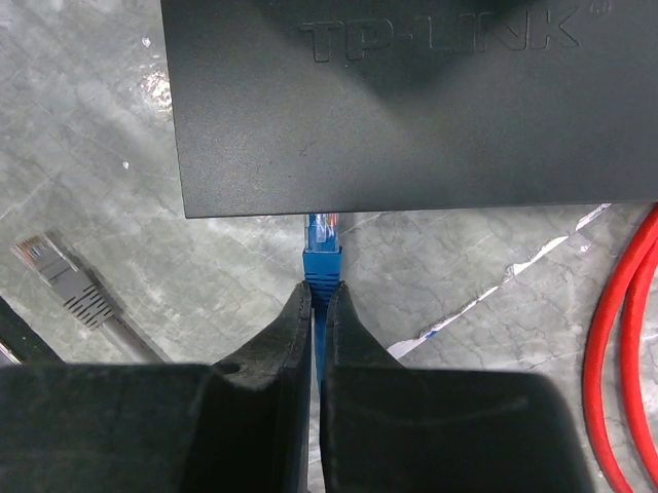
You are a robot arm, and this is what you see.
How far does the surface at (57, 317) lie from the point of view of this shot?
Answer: approximately 167 mm
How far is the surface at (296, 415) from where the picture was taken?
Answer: approximately 74 mm
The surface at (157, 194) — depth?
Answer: approximately 154 mm
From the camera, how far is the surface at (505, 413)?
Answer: approximately 32 mm
